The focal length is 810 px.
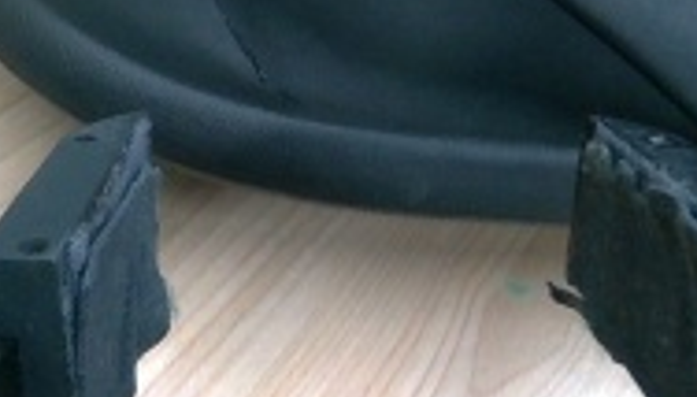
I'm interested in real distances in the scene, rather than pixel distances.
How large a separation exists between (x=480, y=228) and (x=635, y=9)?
0.276 ft

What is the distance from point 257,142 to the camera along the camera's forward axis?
6.35 inches

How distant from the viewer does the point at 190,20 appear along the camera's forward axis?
17.2 centimetres

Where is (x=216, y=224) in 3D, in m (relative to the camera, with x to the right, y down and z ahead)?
(-0.032, 0.006, 0.192)

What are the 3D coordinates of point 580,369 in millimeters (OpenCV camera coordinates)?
(60, 44, 218)

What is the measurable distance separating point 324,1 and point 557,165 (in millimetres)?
65

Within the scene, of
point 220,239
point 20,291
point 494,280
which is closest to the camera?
point 20,291

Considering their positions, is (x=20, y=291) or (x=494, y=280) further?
(x=494, y=280)

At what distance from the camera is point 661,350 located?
9.2cm

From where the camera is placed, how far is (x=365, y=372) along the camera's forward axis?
19.2 cm

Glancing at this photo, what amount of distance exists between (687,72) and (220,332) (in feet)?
0.361

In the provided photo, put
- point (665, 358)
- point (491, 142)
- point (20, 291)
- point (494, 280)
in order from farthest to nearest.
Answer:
point (494, 280), point (491, 142), point (665, 358), point (20, 291)

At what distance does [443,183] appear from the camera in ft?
0.554

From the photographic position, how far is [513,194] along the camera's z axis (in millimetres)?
172

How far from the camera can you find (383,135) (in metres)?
0.165

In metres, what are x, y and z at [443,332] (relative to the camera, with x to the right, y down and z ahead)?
(0.023, 0.033, 0.206)

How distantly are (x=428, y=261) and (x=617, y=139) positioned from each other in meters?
0.115

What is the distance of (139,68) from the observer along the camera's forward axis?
158mm

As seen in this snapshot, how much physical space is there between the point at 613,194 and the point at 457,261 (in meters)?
0.118

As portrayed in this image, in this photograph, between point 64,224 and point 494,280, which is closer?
point 64,224

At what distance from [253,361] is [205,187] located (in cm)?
4.4

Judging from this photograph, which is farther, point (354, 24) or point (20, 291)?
point (354, 24)

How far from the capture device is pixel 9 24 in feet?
0.516
